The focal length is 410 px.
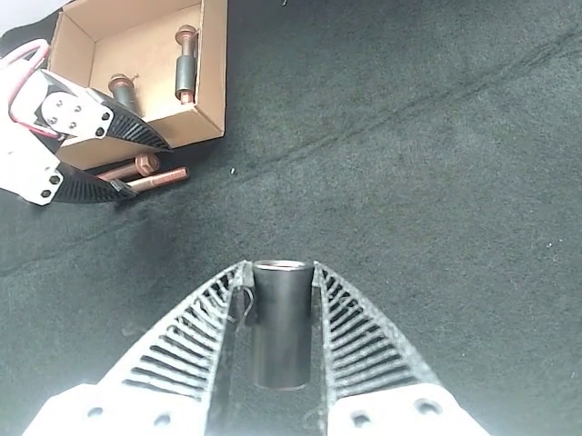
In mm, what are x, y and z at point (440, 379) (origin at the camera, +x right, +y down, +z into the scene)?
(80, 87, 217)

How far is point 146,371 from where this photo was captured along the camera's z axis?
3.51 inches

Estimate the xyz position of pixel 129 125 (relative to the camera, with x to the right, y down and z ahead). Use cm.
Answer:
(-10.5, -5.8, 27.8)

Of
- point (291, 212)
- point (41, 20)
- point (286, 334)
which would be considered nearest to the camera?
point (286, 334)

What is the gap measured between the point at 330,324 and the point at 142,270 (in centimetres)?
24.7

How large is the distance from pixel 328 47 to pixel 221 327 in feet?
0.882

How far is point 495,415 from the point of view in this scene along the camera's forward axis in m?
0.203

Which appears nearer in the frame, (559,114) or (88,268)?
(559,114)

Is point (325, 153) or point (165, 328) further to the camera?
point (325, 153)

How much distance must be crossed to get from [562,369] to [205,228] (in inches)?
9.13

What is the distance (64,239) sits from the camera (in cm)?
35.9

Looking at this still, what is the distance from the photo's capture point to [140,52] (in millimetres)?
392

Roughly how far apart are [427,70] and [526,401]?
0.204m

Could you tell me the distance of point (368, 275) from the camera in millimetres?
249

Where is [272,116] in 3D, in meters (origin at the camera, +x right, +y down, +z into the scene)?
(-0.011, -0.074, 0.318)

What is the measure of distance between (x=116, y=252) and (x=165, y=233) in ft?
0.152

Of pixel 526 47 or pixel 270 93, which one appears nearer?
pixel 526 47

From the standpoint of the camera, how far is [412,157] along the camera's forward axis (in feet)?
0.863

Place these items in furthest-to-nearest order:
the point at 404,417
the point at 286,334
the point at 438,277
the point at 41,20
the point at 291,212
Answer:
the point at 41,20, the point at 291,212, the point at 438,277, the point at 286,334, the point at 404,417

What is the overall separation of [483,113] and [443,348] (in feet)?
0.465

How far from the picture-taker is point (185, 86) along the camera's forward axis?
1.075ft

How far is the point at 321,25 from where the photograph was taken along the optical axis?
0.328 metres

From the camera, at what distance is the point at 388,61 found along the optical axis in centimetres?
29.3
